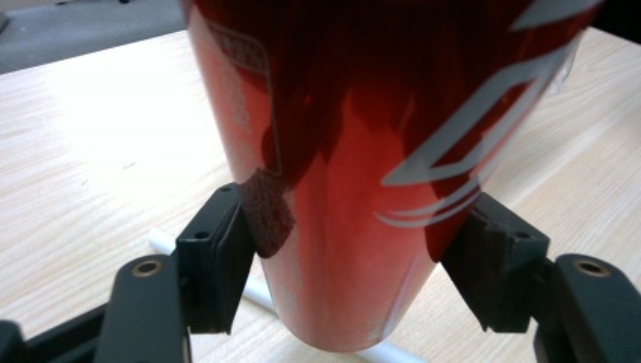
The red can located at <356, 152> is how far from the camera, in cm? Reply in plain English.
4.8 cm, roughly.
The spot at <219, 297> is how far from the camera, in cm? Reply in plain English.
7.1 cm, roughly.
The spot at <26, 47> is how far from the camera, in cm? Reply in plain English.
161.0 cm, roughly.
The spot at <508, 265> is how far from the camera, in cm? Reply in plain English.
6.9 cm, roughly.
The spot at <46, 217> is how far from the camera, in cm? Reply in plain English.
22.6 cm, roughly.
The spot at <640, 233> is how far from the camera, in cm? Reply in plain English.
23.7 cm, roughly.
The red can located at <356, 152> to the spot at <46, 217>, how far, in cm? Reply in plain English.
About 26.5 cm.
Which object, the spot at <622, 276> or the spot at <543, 123>, has more distance to the camera? Reply in plain English.
The more distant is the spot at <543, 123>.
